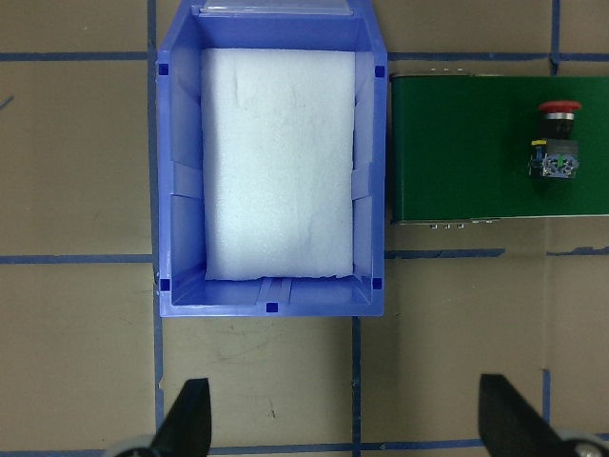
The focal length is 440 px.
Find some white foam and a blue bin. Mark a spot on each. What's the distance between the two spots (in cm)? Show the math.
White foam: pixel (278, 105), depth ≈ 49.5 cm
Blue bin: pixel (185, 290), depth ≈ 42.9 cm
Offset across the image ≈ 21.7 cm
Depth offset = 49.5 − 42.9 = 6.6 cm
Total distance = √(offset across the image² + depth offset²) = √(21.7² + 6.6²) = 22.7 cm
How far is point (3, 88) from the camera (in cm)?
51.4
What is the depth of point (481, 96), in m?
0.46
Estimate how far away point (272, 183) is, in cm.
49.7
